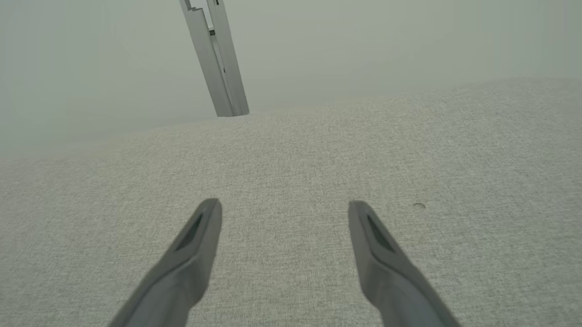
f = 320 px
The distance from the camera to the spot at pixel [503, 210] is 9 in.
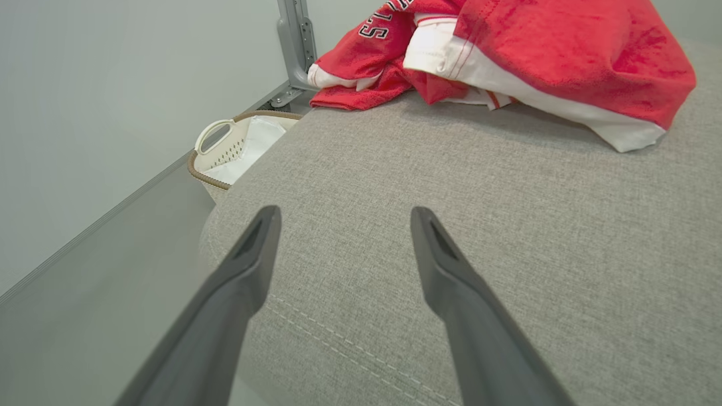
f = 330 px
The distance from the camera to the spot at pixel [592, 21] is 8 in.
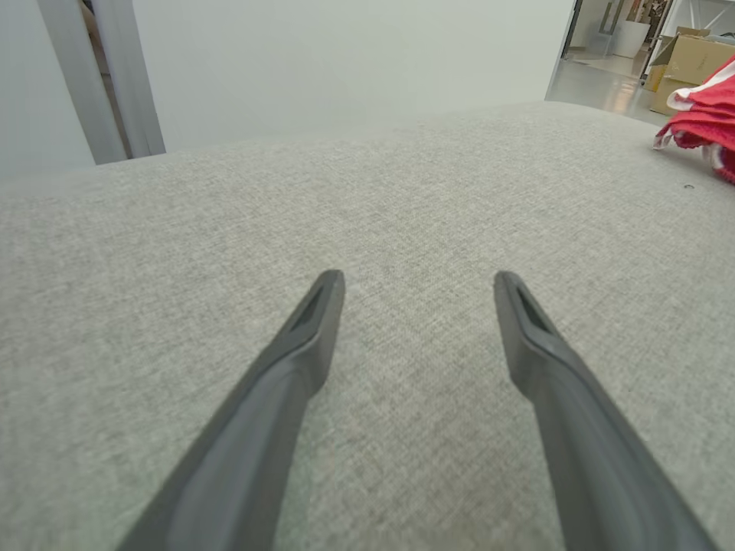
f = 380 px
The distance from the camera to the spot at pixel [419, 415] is 4 in.
